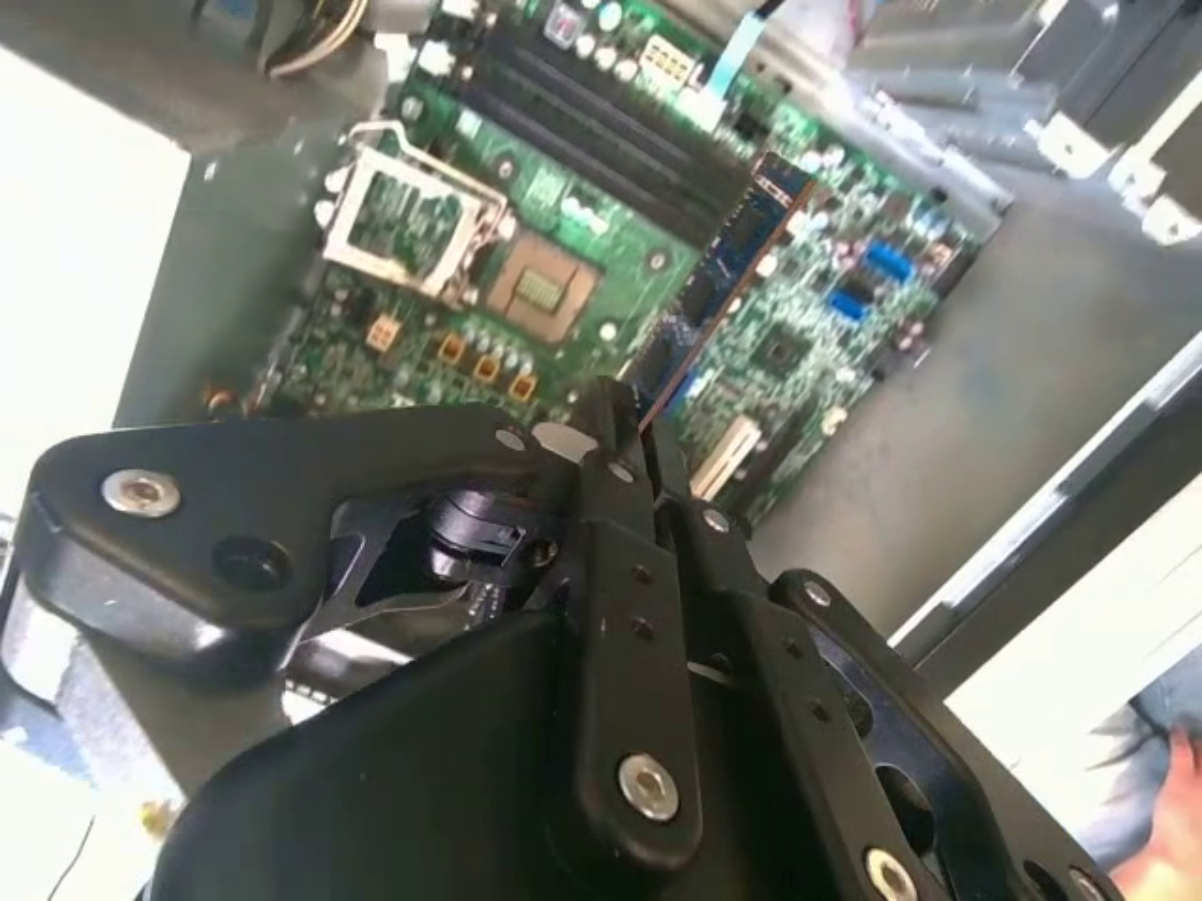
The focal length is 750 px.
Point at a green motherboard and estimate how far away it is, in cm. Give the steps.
Pixel: (491, 276)
Endpoints: (347, 167), (885, 363)
Size in pixels = sqrt((885 - 347)^2 + (363 - 167)^2) = 573 px
Actual size: about 24.7 cm
Depth = focal length * actual size / size in pixels = 750 * 24.7 / 573 = 32.3 cm
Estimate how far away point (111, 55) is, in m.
0.202
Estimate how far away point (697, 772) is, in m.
0.067
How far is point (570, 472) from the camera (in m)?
0.123
